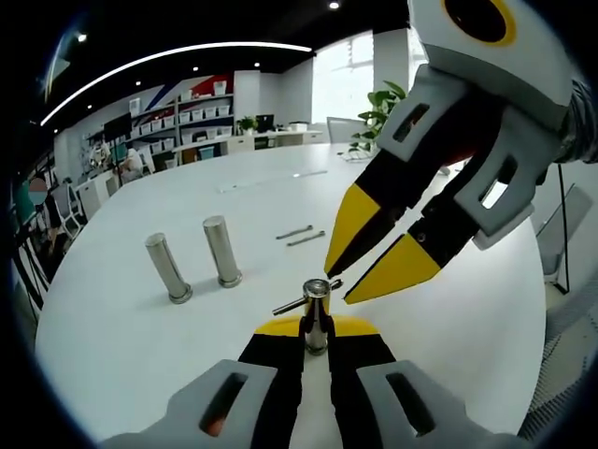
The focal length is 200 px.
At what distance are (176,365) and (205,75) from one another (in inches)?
234.42

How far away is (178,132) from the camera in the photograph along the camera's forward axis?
3.530 meters

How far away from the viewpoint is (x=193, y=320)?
0.430 feet

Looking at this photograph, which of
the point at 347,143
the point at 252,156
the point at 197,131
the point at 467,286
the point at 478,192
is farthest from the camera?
the point at 197,131

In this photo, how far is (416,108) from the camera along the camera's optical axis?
0.073m

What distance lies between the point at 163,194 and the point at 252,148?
2.436 metres

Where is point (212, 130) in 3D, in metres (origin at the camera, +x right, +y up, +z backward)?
(-2.426, 2.401, -3.984)

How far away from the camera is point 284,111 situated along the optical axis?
484.4cm

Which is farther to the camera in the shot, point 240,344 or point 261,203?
point 261,203

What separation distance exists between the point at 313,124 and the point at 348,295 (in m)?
4.436

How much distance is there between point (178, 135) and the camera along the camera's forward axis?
355.0 centimetres

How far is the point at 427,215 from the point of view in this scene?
0.233ft

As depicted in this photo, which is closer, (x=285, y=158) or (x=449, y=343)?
(x=449, y=343)

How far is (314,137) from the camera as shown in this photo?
3.167 metres

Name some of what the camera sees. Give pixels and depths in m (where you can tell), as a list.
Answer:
- upright metal pin [317,310]: 0.095 m
- thin cotter pin [301,301]

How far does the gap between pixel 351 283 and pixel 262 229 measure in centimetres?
14.2

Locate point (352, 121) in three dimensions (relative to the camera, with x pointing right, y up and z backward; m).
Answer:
(0.317, 0.823, -1.337)

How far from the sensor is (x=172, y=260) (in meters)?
0.136
